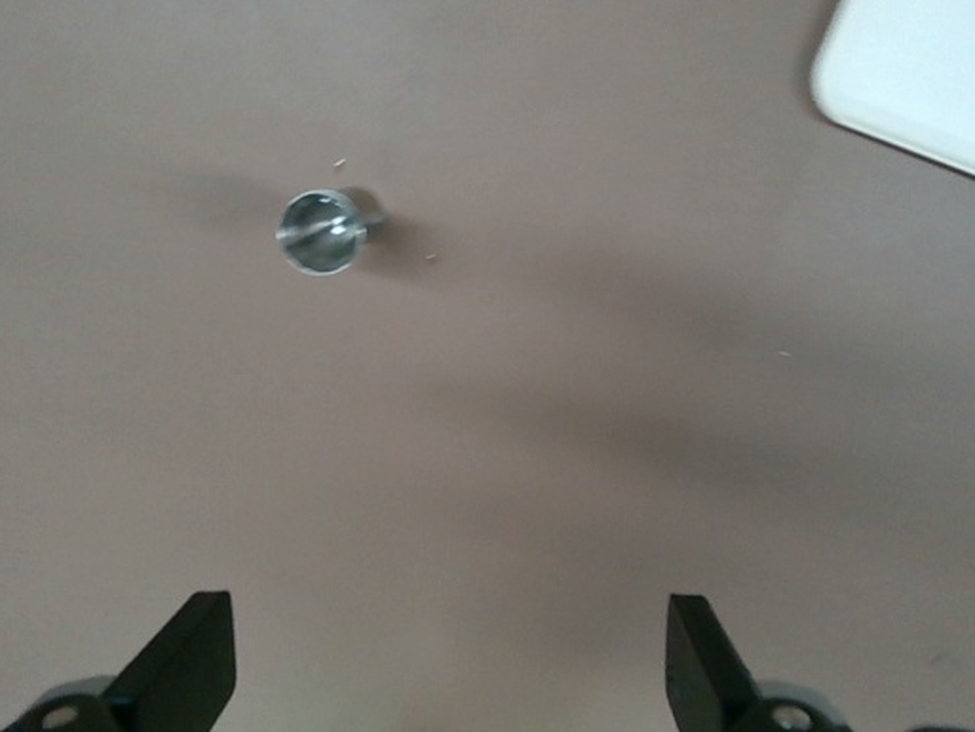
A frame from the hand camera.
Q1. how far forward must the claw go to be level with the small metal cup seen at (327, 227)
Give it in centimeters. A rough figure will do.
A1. 28

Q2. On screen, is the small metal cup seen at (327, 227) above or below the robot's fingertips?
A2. above

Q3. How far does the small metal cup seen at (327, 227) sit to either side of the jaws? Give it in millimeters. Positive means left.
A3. 88

